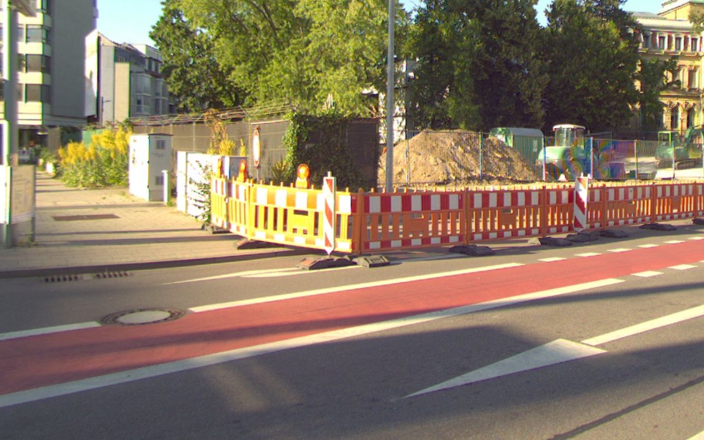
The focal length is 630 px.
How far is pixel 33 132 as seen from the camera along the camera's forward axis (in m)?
81.0

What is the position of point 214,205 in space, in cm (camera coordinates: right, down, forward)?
(-265, -29, 1270)

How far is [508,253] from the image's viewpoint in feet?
34.0

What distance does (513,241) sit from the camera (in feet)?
39.5

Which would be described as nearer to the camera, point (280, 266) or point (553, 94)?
point (280, 266)

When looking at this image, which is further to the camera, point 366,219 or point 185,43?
point 185,43

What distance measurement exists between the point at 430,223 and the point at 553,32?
1768 inches

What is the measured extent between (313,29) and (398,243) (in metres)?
27.7

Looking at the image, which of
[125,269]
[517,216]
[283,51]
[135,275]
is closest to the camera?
[135,275]

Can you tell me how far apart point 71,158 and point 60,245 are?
16309 millimetres

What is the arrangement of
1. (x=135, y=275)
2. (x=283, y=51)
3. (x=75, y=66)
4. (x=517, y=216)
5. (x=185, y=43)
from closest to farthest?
(x=135, y=275)
(x=517, y=216)
(x=283, y=51)
(x=185, y=43)
(x=75, y=66)

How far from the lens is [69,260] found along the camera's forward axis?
9571mm

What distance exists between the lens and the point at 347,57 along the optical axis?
3979 cm

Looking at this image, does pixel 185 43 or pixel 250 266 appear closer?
pixel 250 266

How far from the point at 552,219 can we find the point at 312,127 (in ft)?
20.7

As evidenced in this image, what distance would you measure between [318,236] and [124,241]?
11.2ft

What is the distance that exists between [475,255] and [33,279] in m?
6.31

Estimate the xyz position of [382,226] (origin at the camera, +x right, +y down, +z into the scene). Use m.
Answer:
(0.67, 0.13, 13.45)

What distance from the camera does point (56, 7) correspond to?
74982 mm

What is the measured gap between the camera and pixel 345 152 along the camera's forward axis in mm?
16358

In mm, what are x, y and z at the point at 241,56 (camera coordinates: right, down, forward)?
(-7491, -10784, 43419)

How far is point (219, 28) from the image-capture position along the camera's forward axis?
48.8 m

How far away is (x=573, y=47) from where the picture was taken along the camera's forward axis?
49.8 metres
